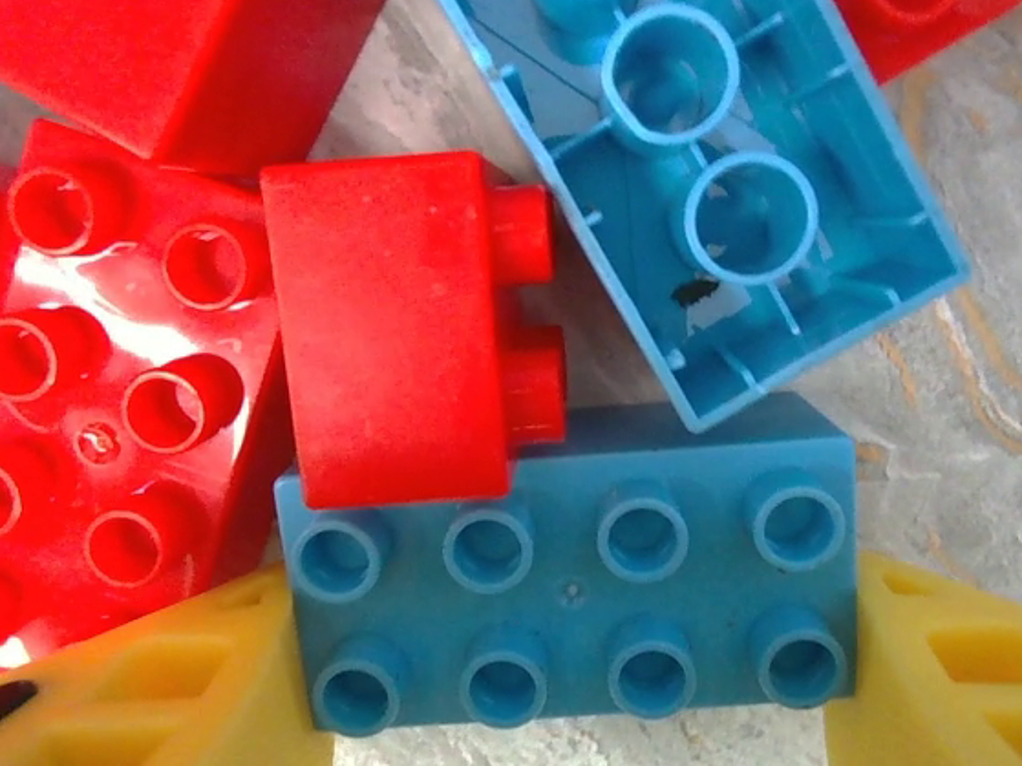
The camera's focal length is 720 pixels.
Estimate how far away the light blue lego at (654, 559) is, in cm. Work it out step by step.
Real span ≈ 6.0 cm
Endpoints: (292, 586), (853, 545)
Span in pixels = √((853 - 292)² + (586 - 545)²) = 562 px
Depth = focal length × real span / span in pixels = 720 × 6.0 / 562 = 7.7 cm
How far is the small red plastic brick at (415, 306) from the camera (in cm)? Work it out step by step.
Real span ≈ 3.0 cm
Endpoints: (402, 158), (434, 497)
Span in pixels = √((434 - 402)² + (497 - 158)²) = 341 px
Depth = focal length × real span / span in pixels = 720 × 3.0 / 341 = 6.3 cm
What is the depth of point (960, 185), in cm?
9.1
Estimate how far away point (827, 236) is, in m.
0.088
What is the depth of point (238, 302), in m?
0.073
